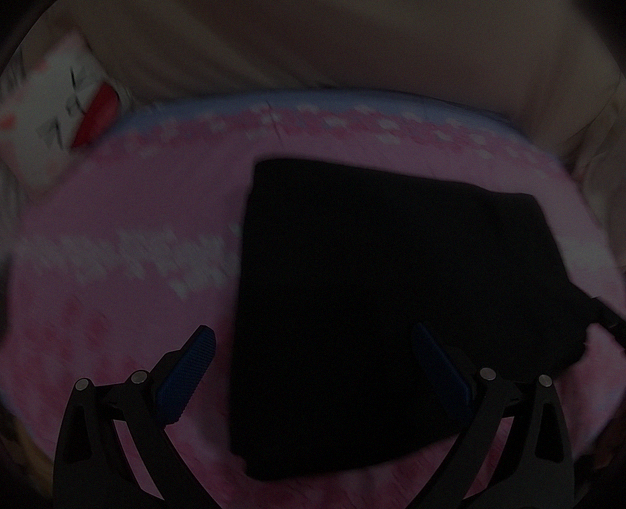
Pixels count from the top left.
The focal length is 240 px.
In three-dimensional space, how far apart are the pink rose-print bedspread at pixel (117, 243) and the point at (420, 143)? 426 mm
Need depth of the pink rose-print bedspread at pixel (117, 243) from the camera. 198 mm
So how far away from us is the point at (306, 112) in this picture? 359 mm
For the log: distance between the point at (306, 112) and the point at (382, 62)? 175 mm
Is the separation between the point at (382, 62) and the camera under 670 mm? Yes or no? Yes
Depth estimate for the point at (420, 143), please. 315 mm
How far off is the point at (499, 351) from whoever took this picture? 114 mm
